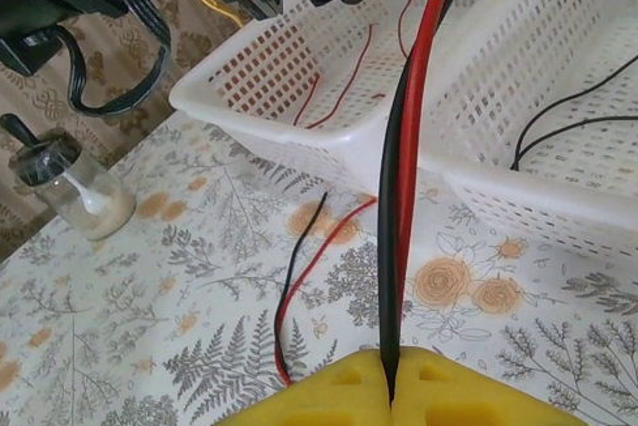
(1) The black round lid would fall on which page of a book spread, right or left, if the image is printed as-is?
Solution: left
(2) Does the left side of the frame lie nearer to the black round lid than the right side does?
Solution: yes
